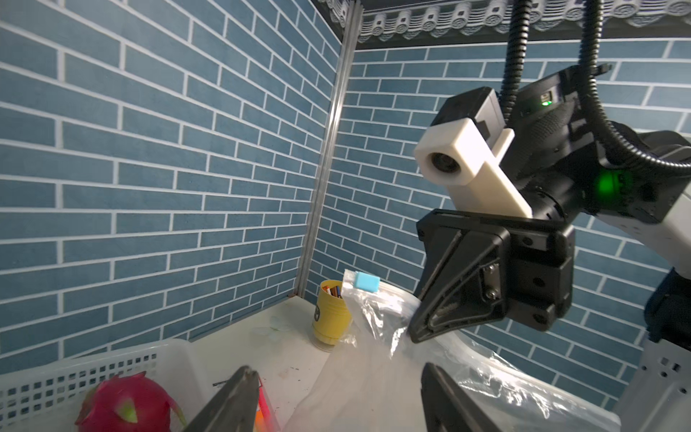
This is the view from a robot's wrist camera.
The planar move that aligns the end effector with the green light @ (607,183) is 22.2 cm to the right and 3.2 cm up.
